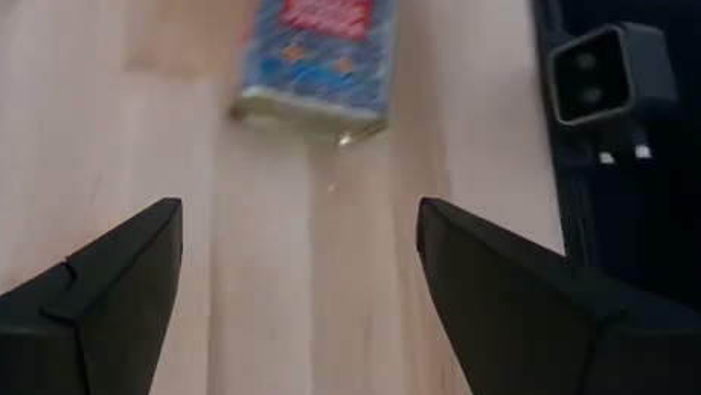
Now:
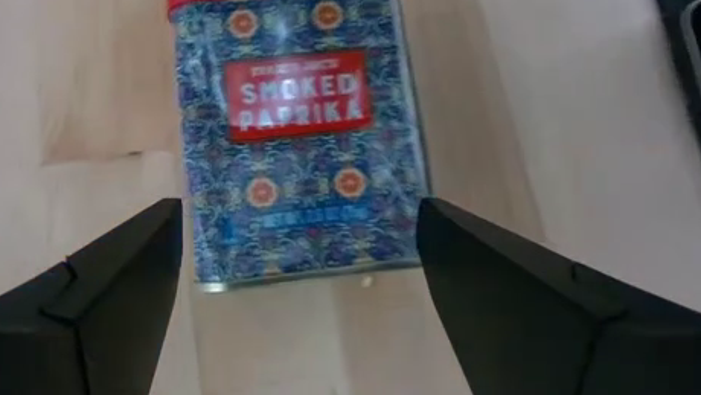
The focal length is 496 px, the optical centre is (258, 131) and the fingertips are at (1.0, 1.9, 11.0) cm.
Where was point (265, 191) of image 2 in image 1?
[293, 54]
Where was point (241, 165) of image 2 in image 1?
[283, 36]
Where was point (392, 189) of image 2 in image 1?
[366, 77]
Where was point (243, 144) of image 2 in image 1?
[287, 26]
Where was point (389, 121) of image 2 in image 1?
[374, 40]
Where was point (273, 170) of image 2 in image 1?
[301, 46]
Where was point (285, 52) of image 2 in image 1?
out of view
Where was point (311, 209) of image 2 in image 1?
[317, 71]
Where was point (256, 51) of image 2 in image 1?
out of view
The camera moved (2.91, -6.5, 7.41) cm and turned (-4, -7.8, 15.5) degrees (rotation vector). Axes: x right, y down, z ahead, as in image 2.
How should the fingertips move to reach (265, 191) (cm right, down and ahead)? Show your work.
Same point in image 1: (293, 54)
Lens distortion: small
Without the rotation = (293, 54) rotated by (4, 7.8, -15.5) degrees = (335, 1)
Disparity in y = 1 − 191 = -190 px
Pixels from centre = 1 − 131 = -130 px
Depth = (focal length × move down − pixels from centre × move ahead) ÷ disparity = (496 × (-6.5) − (-130) × 7.41) ÷ (-190) = (-3224 − (-963.3)) ÷ (-190) = -2260.7 ÷ (-190) = 11.9 cm
Right of the camera = (x − centre x) × depth ÷ focal length = (265 − 258) × 11.9 ÷ 496 = 0.2 cm
Down from the camera = (y − centre y) × depth ÷ focal length = (191 − 131) × 11.9 ÷ 496 = 1.4 cm
Offset = (right, down, depth) − fingertips = (0.2, 1.4, 11.9) − (1.0, 1.9, 11.0) = (-0.8, -0.5, 0.9) cm
Would closing now pinch that exact spot? maybe
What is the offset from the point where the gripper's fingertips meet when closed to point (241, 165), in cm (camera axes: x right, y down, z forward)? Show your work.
Same point in image 1: (283, 36)
Lens distortion: small
Without the rotation = (283, 36) rotated by (4, 7.8, -15.5) degrees = (320, -14)
Disparity in y = -14 − 165 = -179 px
Pixels from centre = -14 − 131 = -145 px
Depth = (focal length × move down − pixels from centre × move ahead) ÷ disparity = (496 × (-6.5) − (-145) × 7.41) ÷ (-179) = (-3224 − (-1074.45)) ÷ (-179) = -2149.55 ÷ (-179) = 12.0 cm
Right of the camera = (x − centre x) × depth ÷ focal length = (241 − 258) × 12.0 ÷ 496 = -0.4 cm
Down from the camera = (y − centre y) × depth ÷ focal length = (165 − 131) × 12.0 ÷ 496 = 0.8 cm
Offset = (right, down, depth) − fingertips = (-0.4, 0.8, 12.0) − (1.0, 1.9, 11.0) = (-1.4, -1.1, 1.0) cm
Would closing now pinch that exact spot? maybe
